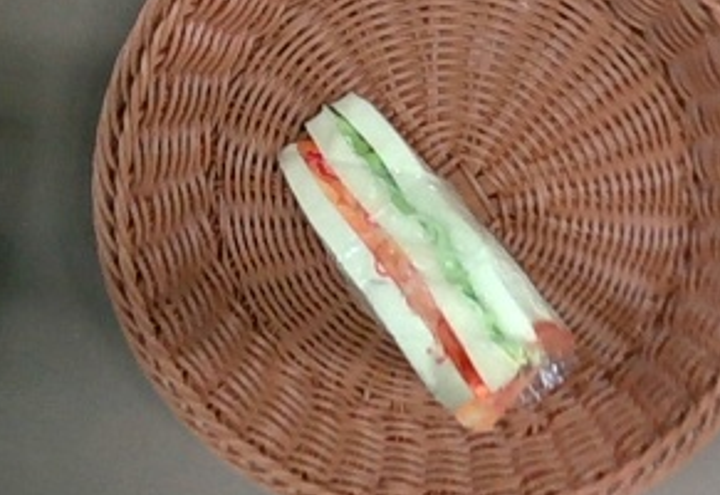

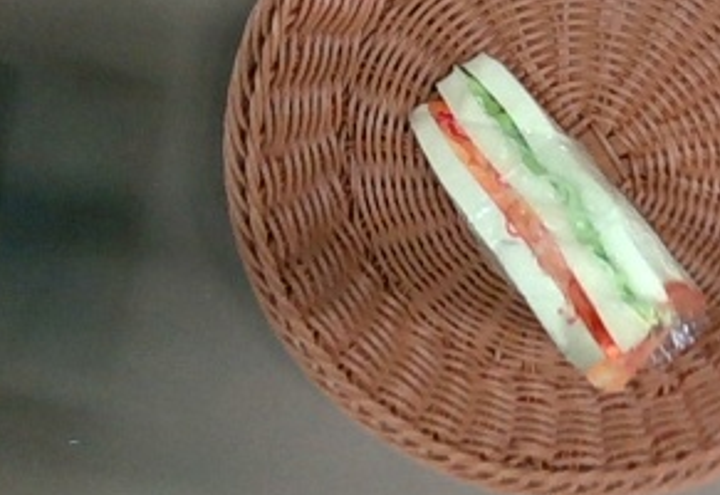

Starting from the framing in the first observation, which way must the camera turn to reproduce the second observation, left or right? left
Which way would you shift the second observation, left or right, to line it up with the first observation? left
